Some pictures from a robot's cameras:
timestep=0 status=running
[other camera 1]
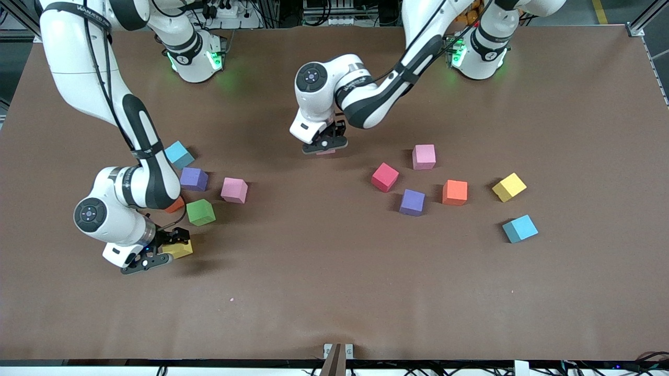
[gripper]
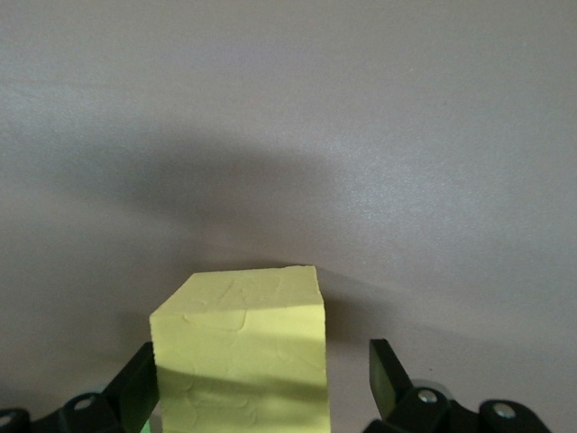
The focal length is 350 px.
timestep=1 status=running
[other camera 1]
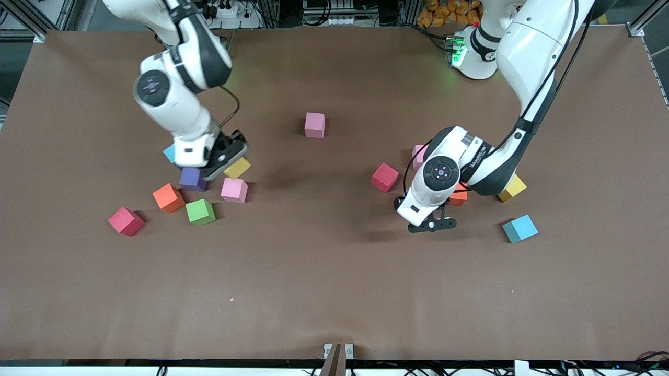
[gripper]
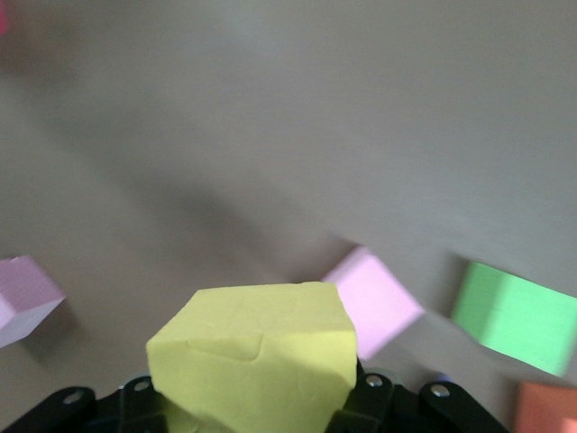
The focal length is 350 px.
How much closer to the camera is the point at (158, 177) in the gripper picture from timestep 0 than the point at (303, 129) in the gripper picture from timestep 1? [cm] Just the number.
14.9
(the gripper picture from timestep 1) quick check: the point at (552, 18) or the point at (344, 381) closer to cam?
point at (344, 381)
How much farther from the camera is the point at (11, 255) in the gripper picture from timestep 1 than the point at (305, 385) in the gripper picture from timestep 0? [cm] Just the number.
23.6
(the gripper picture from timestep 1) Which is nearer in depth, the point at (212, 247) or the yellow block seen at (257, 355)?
yellow block seen at (257, 355)
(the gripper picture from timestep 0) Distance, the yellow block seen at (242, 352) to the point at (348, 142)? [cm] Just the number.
11.0
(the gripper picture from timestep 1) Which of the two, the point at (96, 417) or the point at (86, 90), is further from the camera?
point at (86, 90)
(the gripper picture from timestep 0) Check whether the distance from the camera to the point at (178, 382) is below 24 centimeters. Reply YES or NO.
YES.
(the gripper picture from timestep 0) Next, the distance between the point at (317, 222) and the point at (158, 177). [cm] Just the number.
8.5
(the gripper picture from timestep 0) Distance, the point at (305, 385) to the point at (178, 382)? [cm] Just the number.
4.5
